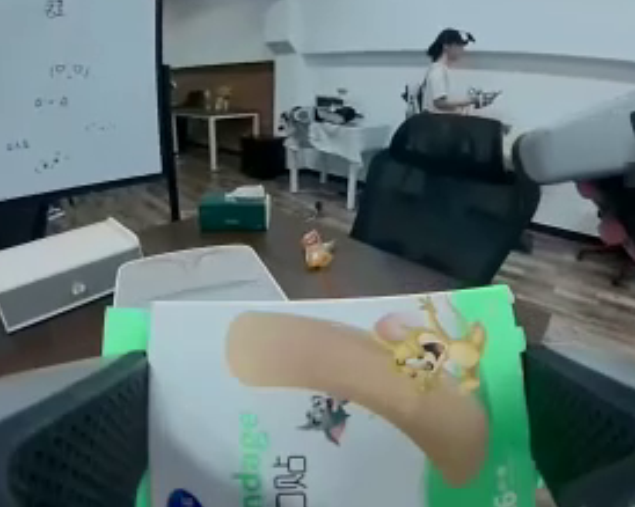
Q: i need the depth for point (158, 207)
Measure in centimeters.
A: 288.6 cm.
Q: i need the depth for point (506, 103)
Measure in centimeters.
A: 231.7 cm.
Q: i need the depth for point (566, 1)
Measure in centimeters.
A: 169.2 cm.
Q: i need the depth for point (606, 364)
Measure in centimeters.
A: 6.7 cm.
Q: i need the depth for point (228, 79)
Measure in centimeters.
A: 404.8 cm.
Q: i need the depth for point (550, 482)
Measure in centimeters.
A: 7.1 cm.
